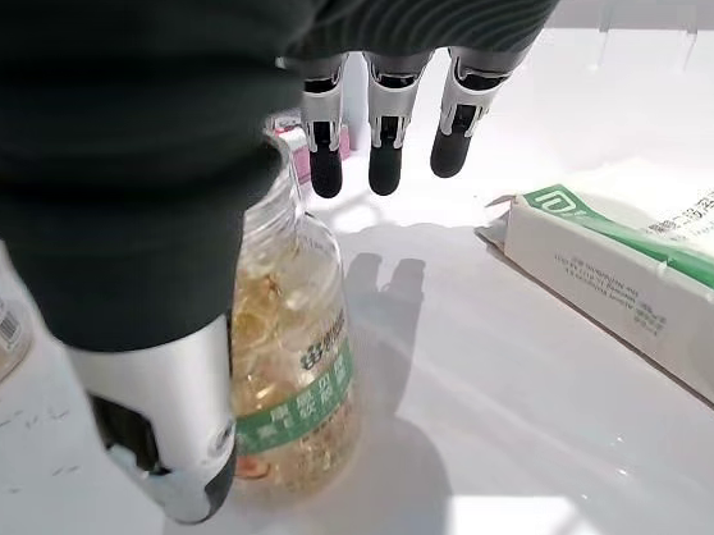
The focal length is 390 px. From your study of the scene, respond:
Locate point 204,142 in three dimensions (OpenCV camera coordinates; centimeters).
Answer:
(-1.8, -1.4, 4.6)

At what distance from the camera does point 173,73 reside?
0.04 m

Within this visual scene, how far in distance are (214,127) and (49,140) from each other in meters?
0.02

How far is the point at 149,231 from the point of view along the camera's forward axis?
47 millimetres

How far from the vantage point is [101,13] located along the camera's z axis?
0.121ft

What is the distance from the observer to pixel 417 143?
27.6 cm

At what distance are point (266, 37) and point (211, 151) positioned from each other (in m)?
0.01

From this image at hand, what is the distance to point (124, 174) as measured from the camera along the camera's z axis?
4.4 centimetres

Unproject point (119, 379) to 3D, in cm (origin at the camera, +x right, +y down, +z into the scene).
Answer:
(-3.3, 1.6, 5.5)

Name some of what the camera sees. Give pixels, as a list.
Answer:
- bottle (301, 385)

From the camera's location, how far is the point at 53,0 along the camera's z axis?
1.40 inches

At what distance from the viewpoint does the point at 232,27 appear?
1.67 inches

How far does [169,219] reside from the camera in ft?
0.16
